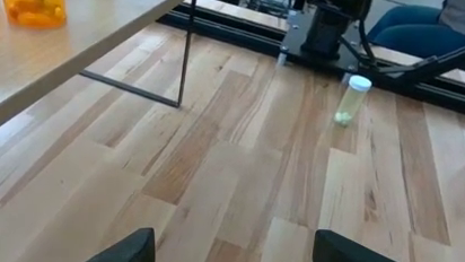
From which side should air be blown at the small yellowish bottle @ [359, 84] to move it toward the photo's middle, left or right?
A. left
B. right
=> B.
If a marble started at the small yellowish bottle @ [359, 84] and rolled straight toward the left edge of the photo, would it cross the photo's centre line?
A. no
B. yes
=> B.
